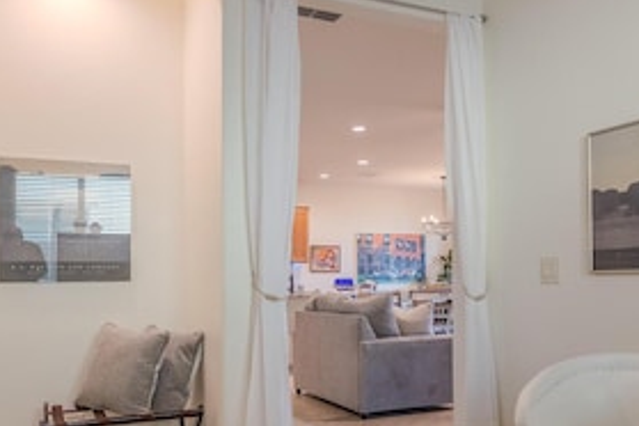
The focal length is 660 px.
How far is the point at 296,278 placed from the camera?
34.0 ft

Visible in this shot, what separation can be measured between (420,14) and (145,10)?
4.95 feet

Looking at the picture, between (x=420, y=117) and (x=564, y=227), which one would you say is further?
(x=420, y=117)

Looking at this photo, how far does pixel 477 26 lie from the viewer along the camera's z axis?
12.3 feet

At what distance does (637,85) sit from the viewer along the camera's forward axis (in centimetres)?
283

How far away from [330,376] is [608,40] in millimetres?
3935

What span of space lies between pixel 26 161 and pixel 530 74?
2.63 metres

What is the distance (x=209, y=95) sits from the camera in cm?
333

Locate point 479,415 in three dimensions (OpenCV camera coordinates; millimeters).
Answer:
(870, 1100, 3414)

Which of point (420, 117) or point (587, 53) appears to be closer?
point (587, 53)

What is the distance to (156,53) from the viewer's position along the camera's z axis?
12.6 ft

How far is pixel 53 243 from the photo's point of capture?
3.51 metres

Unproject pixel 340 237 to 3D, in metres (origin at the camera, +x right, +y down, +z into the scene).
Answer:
(0.37, 0.44, 10.97)

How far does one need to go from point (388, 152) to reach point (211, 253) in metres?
5.50

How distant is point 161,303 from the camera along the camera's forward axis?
3.71m

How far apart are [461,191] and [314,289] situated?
23.5 ft

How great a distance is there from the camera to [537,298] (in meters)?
3.30

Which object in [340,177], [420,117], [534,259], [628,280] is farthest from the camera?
[340,177]

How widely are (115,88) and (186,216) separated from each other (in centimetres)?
78

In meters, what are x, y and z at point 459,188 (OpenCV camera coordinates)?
(0.77, -0.12, 3.61)

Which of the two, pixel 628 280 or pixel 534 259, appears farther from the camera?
pixel 534 259

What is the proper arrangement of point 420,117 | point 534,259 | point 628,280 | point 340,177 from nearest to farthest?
point 628,280 → point 534,259 → point 420,117 → point 340,177

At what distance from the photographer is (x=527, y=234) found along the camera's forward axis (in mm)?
3384
